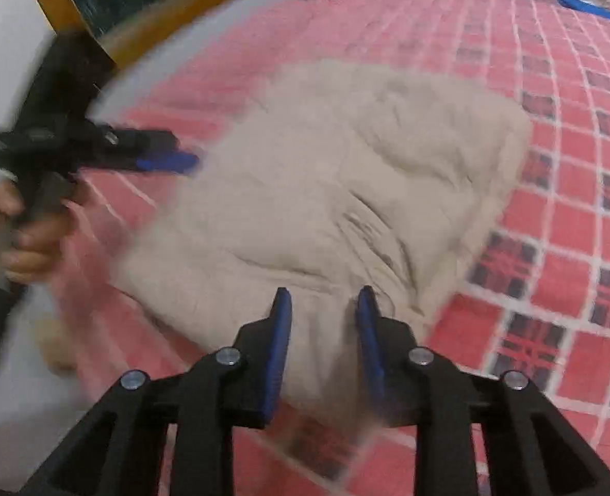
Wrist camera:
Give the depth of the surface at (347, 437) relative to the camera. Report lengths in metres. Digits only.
0.155

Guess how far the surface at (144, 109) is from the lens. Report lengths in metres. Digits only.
0.619

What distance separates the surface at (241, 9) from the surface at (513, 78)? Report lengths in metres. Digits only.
1.840

